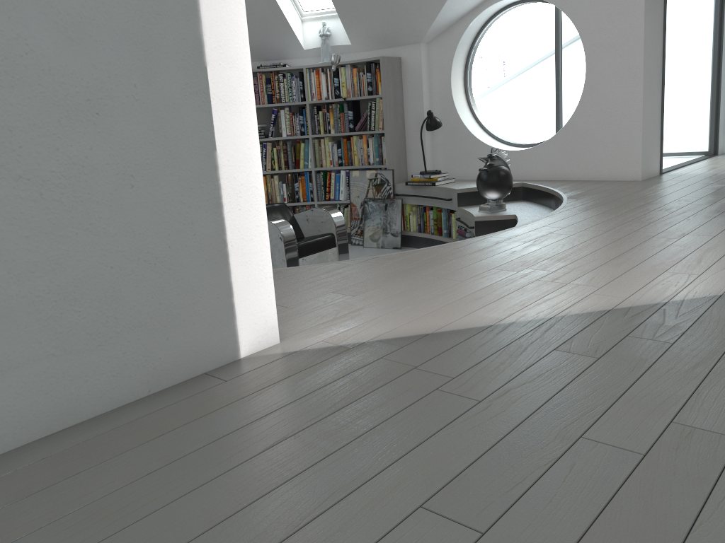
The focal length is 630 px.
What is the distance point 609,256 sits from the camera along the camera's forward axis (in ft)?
9.49

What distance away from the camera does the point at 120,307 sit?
5.31ft

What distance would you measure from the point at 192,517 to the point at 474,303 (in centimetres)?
141

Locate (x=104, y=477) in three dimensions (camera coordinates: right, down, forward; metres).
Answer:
(-0.53, 0.47, 1.30)

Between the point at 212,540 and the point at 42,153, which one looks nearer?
the point at 212,540

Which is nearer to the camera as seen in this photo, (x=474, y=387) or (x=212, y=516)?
(x=212, y=516)

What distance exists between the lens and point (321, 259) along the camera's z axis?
540 cm

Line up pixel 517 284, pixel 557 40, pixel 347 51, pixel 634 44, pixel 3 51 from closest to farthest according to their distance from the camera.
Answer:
pixel 3 51 < pixel 517 284 < pixel 634 44 < pixel 347 51 < pixel 557 40

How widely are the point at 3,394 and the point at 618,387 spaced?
1452 millimetres

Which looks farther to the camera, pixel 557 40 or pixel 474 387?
pixel 557 40

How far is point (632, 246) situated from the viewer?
306 centimetres

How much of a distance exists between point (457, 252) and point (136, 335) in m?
1.90

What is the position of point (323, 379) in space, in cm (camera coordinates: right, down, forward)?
(-11, 35, 172)

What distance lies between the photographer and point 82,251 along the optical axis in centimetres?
154

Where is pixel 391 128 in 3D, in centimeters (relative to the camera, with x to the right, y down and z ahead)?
(31, -136, 687)

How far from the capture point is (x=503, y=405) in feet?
4.90

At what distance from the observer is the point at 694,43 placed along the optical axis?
85.9ft

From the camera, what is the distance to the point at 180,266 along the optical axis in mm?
1744

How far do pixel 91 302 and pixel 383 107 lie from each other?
5549mm

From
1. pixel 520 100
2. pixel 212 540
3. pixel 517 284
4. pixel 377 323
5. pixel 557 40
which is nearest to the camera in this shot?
pixel 212 540

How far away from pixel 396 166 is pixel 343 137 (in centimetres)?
72

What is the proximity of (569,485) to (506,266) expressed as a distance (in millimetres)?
1750

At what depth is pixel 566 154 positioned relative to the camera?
19.8 ft
